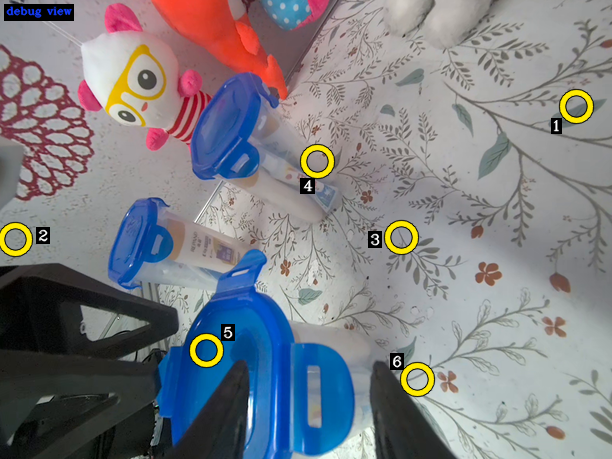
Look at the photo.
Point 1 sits 19.1 cm from the camera.
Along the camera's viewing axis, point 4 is 27.2 cm out.
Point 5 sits 14.6 cm from the camera.
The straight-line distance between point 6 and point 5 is 16.0 cm.
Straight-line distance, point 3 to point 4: 10.9 cm.
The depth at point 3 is 24.6 cm.
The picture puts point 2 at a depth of 46.3 cm.
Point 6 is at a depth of 20.6 cm.
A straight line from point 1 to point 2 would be 76.0 cm long.
